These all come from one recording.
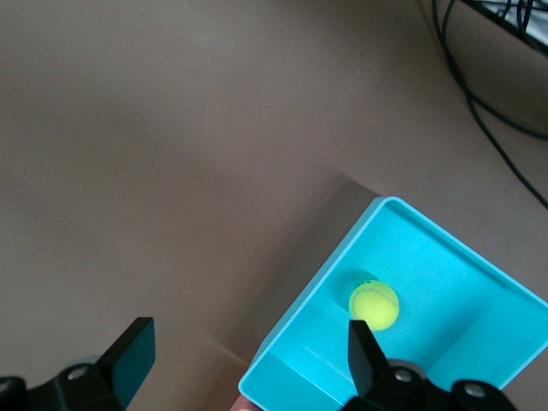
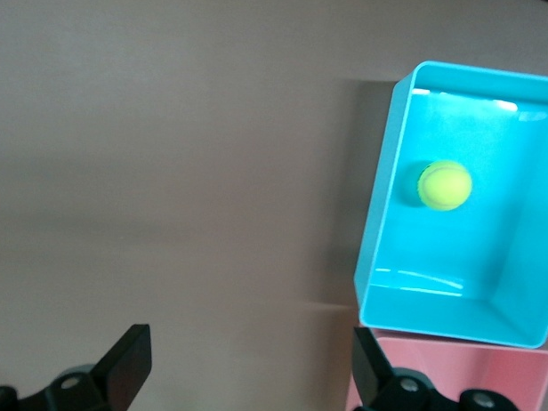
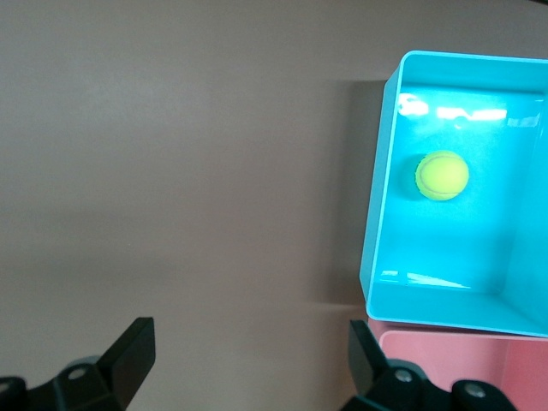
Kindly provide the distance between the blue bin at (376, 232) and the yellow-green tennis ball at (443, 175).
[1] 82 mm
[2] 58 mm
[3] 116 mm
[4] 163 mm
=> [3] 116 mm
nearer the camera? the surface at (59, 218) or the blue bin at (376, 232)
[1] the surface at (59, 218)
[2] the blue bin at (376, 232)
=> [2] the blue bin at (376, 232)
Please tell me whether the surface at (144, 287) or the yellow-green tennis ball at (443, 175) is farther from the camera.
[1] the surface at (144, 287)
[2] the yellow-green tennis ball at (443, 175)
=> [1] the surface at (144, 287)
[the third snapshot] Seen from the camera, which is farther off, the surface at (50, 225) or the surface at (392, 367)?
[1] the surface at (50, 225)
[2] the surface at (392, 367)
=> [1] the surface at (50, 225)
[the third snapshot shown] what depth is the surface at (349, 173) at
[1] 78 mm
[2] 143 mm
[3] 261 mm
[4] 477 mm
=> [4] 477 mm
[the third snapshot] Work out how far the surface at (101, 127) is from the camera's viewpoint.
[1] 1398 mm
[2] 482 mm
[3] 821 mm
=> [2] 482 mm
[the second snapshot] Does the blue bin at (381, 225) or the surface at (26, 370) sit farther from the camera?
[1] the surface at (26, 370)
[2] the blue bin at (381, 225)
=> [1] the surface at (26, 370)
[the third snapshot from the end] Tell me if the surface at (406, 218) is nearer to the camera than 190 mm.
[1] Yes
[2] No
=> [2] No
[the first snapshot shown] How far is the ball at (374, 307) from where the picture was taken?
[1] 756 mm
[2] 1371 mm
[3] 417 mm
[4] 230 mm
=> [3] 417 mm
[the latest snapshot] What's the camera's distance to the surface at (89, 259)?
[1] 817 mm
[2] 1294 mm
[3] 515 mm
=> [3] 515 mm
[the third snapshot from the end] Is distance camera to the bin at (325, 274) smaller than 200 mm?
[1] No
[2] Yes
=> [1] No
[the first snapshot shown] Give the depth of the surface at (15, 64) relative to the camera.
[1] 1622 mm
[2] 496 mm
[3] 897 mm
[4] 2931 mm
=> [2] 496 mm
